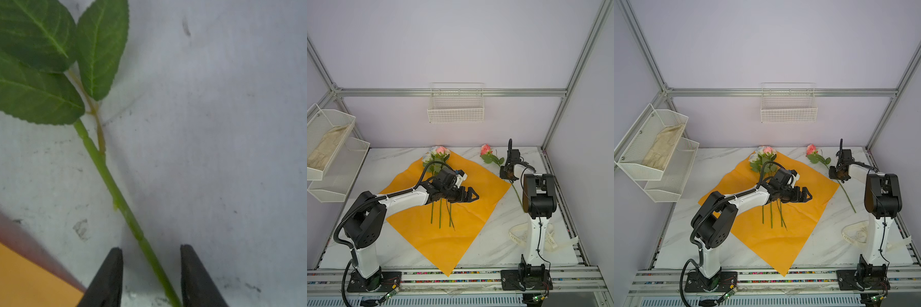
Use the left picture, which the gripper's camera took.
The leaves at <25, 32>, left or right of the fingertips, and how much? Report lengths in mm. left 61 mm
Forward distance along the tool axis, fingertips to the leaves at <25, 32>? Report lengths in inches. 1.9 in
